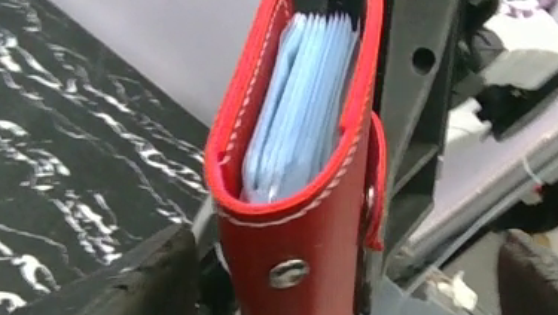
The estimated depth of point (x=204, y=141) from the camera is 0.821 m.
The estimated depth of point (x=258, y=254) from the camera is 0.107 m.
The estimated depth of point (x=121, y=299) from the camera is 0.098 m.
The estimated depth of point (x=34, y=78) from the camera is 0.698 m.
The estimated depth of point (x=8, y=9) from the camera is 0.742 m.
